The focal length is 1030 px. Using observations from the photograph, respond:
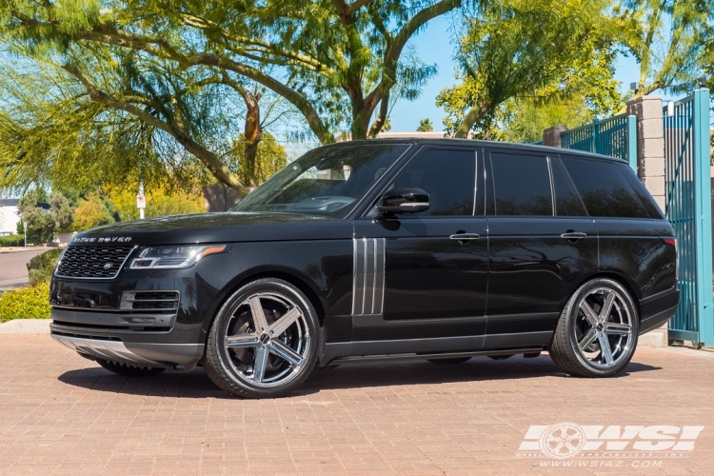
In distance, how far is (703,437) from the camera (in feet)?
21.0

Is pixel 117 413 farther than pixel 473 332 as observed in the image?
No

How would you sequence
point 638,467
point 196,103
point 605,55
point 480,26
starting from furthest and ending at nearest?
point 605,55 > point 196,103 > point 480,26 > point 638,467

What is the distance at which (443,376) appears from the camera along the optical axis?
29.8 ft

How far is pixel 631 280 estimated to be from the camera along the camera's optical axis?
9195 millimetres

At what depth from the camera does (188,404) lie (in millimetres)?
7273

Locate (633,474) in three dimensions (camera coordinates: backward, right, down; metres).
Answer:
(-5.42, 1.46, 1.25)

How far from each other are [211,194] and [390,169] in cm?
1221

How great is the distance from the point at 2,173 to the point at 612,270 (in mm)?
15951

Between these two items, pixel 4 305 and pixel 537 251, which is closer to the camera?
pixel 537 251

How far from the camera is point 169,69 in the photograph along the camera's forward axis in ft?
63.2

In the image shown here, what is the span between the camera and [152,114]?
65.7 ft

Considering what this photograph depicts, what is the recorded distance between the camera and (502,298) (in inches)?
330

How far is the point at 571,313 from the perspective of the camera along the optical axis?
8797mm

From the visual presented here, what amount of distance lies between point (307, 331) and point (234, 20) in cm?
957

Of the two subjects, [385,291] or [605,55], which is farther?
[605,55]

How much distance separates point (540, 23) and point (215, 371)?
10769 mm

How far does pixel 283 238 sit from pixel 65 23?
28.7 ft

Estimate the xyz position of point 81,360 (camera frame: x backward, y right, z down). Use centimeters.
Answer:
(-991, -266, 118)

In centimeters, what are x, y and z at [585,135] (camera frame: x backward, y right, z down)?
(-1384, 309, -138)

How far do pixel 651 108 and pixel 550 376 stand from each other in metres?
4.58

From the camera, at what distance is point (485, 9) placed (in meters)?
15.8

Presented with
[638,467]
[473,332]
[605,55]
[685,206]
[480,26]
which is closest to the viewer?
[638,467]
